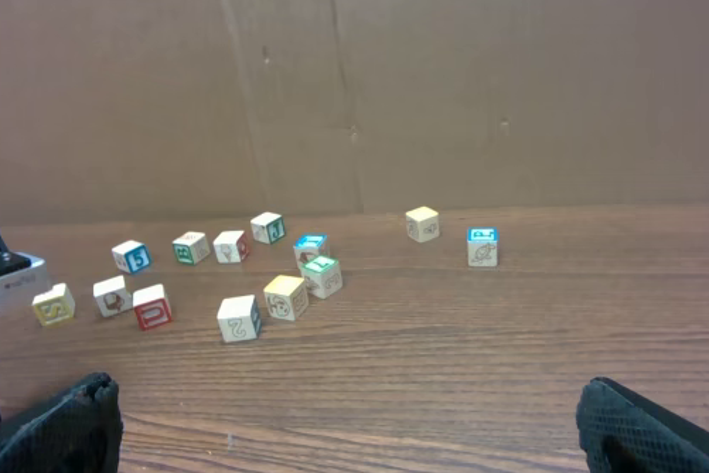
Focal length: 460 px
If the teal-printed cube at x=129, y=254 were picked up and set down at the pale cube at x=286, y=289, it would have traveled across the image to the right.
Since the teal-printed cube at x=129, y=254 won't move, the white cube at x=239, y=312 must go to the left in the image to meet it.
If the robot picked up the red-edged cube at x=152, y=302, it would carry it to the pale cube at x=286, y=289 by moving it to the right in the frame.
